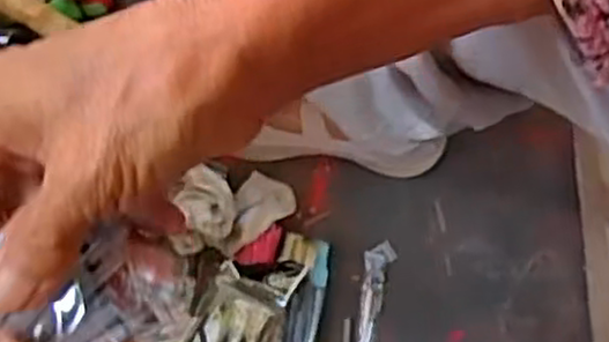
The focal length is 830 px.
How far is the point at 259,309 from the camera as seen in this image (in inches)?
27.52

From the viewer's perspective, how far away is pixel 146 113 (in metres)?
0.227

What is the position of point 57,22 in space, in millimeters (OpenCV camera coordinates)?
(-228, -136, 761)

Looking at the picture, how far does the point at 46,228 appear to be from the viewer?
0.240m

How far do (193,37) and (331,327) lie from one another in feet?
1.766

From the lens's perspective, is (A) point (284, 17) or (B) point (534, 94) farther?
(B) point (534, 94)

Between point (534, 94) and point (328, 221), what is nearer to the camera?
point (534, 94)

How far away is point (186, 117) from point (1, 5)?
60.3 cm

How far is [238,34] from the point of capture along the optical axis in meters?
0.231

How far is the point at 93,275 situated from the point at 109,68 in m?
0.075

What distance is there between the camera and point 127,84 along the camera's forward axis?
0.744 ft

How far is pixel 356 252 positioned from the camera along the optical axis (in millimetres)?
747

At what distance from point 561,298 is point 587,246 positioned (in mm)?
57

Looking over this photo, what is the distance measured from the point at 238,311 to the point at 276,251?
62 millimetres

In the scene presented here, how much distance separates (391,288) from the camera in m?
0.750

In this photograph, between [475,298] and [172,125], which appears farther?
[475,298]

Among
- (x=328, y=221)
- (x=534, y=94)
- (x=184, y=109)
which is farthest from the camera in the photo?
(x=328, y=221)

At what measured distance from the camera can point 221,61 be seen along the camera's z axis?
9.03 inches

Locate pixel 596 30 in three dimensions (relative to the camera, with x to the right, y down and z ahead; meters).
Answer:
(0.101, -0.048, 0.289)

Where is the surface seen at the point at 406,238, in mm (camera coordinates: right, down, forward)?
(93, 62, 757)

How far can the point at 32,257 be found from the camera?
0.801 feet

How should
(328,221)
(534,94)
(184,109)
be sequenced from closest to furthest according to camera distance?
(184,109), (534,94), (328,221)

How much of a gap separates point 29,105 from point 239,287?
48.0 centimetres
